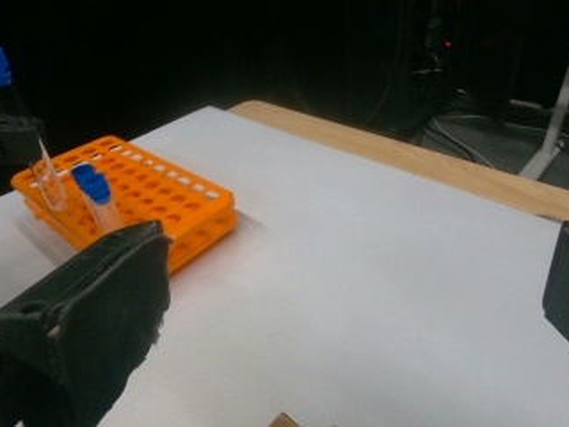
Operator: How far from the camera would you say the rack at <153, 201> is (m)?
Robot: 0.382 m.
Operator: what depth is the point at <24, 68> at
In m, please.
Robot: It's roughly 0.995 m from the lens.
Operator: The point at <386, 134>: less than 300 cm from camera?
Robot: yes
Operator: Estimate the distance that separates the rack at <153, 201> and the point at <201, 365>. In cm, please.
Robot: Close to 16.7 cm.
